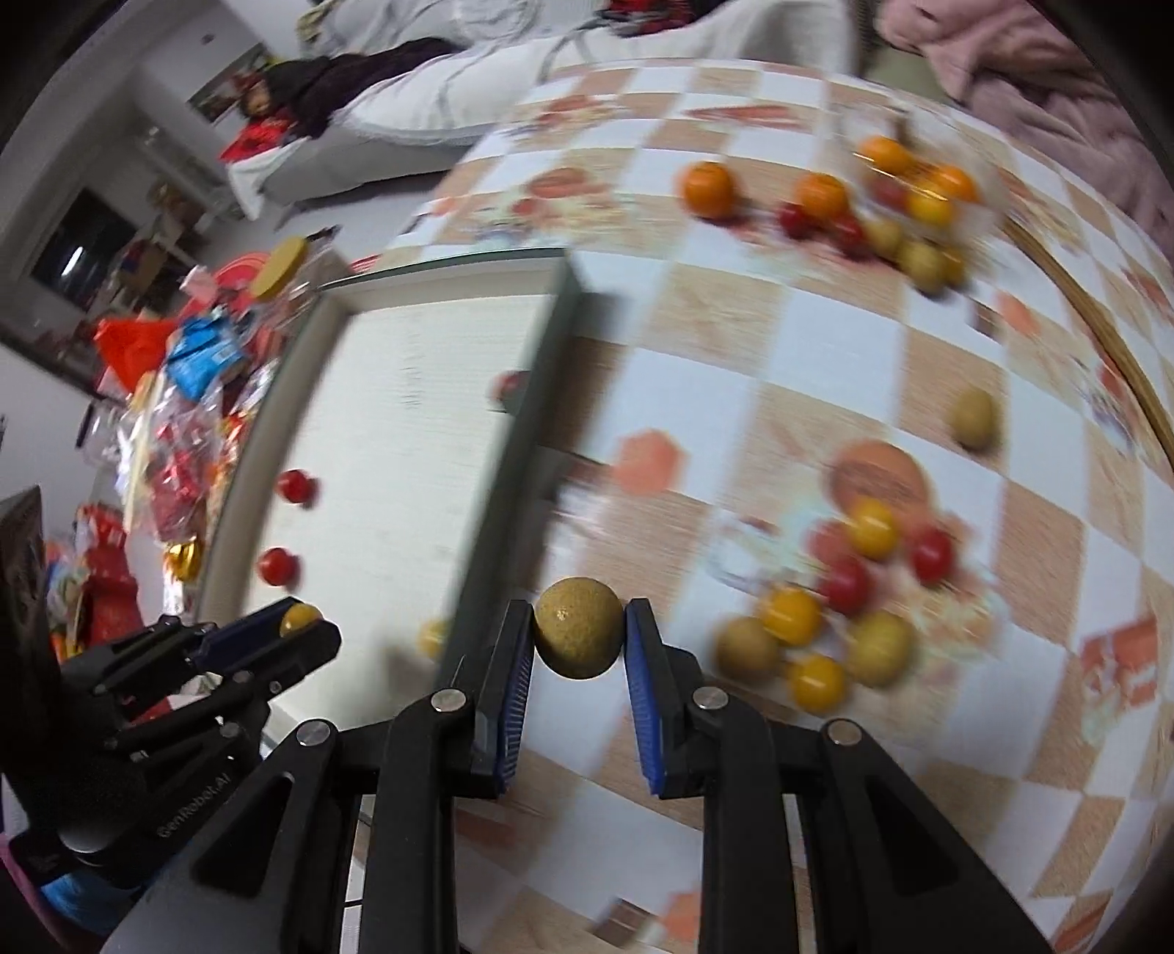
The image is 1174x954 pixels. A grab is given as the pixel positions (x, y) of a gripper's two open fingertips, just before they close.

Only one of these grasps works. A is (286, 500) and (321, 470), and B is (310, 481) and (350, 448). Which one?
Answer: A

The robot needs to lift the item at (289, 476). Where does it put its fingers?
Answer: [[293, 522], [317, 459]]

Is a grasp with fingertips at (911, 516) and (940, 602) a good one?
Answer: Yes

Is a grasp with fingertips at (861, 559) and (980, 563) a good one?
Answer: No

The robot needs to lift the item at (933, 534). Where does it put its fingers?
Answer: [[909, 512], [938, 608]]

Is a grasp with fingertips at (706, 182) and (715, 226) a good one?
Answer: Yes

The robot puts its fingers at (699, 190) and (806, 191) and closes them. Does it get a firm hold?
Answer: No

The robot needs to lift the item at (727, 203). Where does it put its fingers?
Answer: [[647, 211], [770, 194]]

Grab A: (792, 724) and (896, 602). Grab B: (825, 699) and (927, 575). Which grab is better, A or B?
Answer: A

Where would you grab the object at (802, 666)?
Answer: [[803, 732], [894, 600]]

